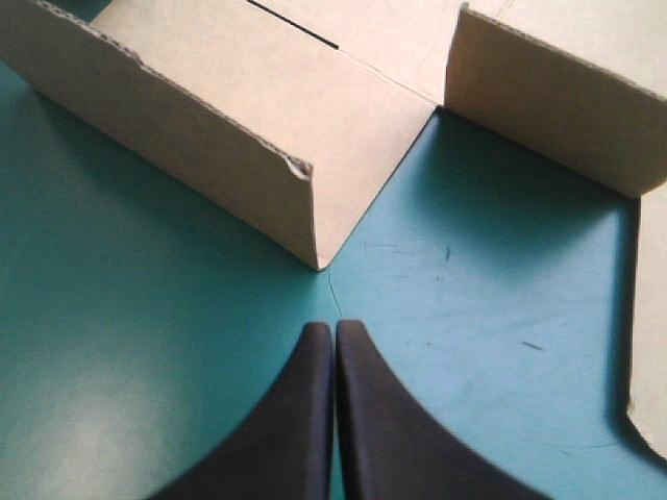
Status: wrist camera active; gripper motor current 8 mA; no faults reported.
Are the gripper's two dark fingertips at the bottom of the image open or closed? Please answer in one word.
Closed
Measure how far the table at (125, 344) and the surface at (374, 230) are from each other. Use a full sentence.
Measured point to point, the table at (125, 344) and the surface at (374, 230) are 0.12 m apart.
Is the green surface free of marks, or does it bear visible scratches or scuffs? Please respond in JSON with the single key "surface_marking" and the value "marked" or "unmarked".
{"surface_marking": "marked"}
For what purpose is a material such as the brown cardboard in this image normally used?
Cardboard is normally used for packaging, storing and shipping goods.
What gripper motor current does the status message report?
The status message reports a gripper motor current of 8 mA.
